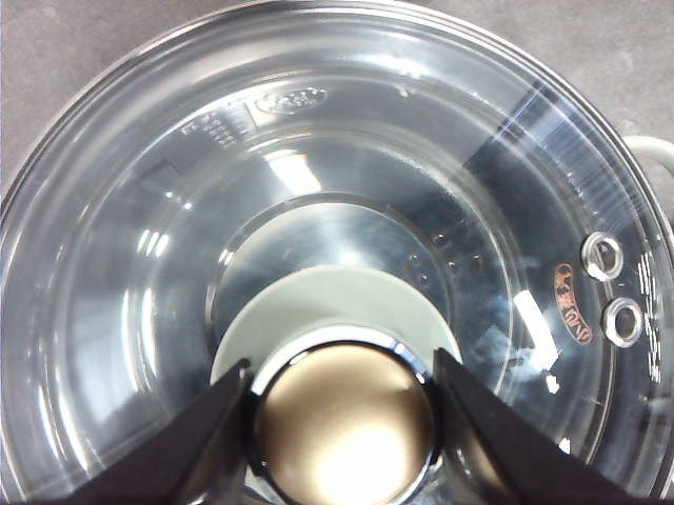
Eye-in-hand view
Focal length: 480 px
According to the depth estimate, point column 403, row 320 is 0.120 metres from the camera.
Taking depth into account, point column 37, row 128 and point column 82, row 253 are 0.161 metres apart.
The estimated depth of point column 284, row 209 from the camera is 0.258 metres.
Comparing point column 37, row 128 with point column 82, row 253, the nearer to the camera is point column 82, row 253.
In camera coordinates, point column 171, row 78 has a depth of 0.157 metres.
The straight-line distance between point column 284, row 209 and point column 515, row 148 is 0.126 metres.
